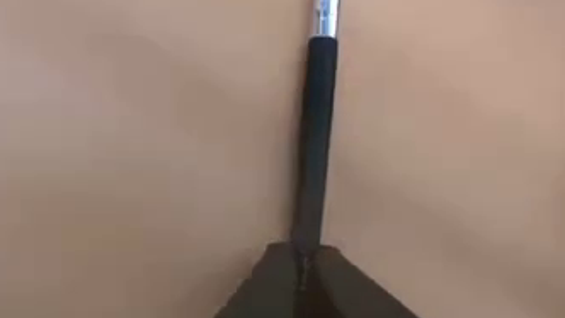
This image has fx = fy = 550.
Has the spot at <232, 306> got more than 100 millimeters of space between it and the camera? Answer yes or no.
no
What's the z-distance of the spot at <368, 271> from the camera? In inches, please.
4.0 inches
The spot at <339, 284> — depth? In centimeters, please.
8.7 centimeters
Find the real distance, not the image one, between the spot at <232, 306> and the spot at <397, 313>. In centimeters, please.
2.3 centimeters
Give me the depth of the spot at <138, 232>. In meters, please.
0.088 meters
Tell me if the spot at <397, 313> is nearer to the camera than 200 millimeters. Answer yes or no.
yes
